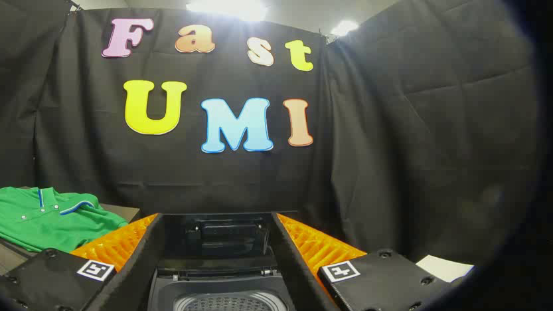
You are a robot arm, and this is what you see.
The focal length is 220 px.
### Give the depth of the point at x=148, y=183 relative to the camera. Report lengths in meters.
It's 0.856 meters away.

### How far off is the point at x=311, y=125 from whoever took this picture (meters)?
The point at x=311, y=125 sits about 1.216 meters away.

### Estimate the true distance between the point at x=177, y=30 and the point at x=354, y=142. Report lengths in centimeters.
Around 122.8 centimeters.

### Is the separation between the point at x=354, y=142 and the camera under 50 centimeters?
no

